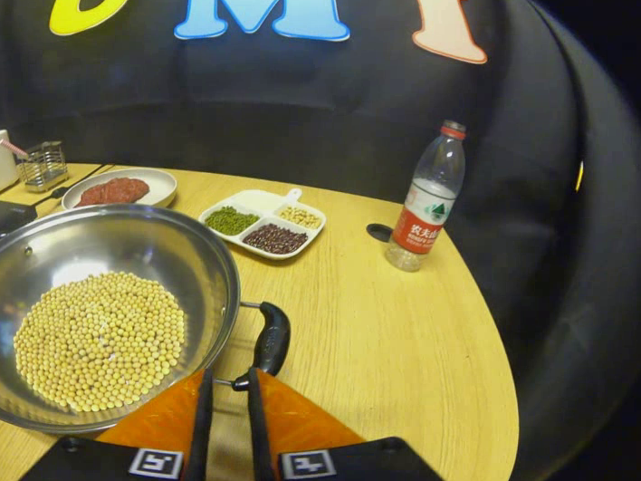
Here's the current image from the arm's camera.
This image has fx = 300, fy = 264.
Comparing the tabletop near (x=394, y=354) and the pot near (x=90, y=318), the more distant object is the tabletop.
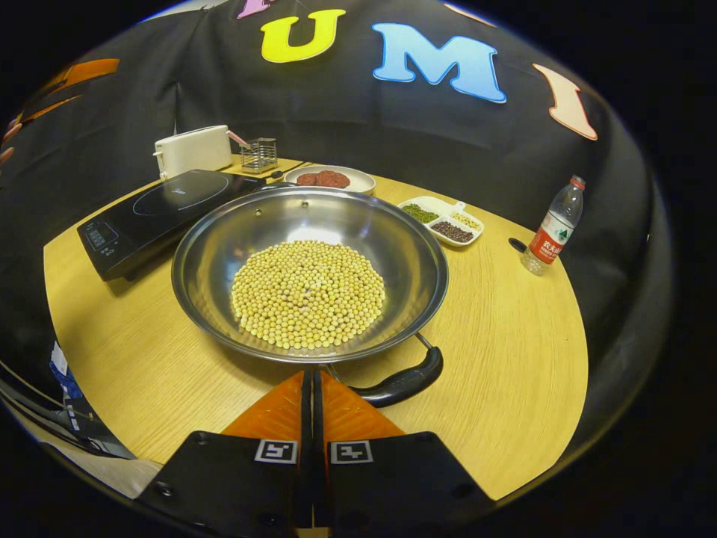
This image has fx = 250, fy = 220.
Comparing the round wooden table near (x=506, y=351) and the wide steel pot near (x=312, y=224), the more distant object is the wide steel pot.
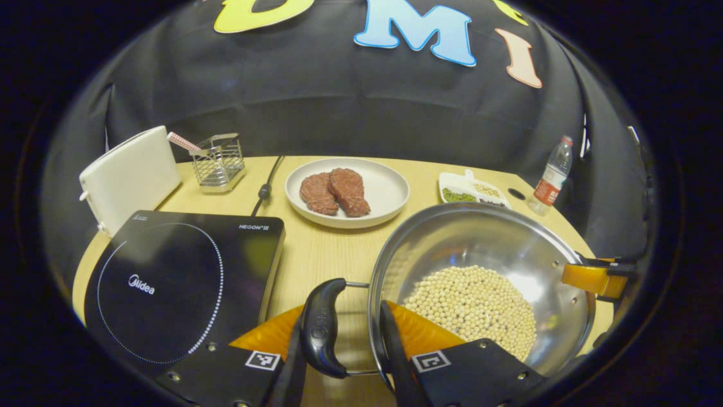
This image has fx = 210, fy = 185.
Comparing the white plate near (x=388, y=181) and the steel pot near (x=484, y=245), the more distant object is the white plate.
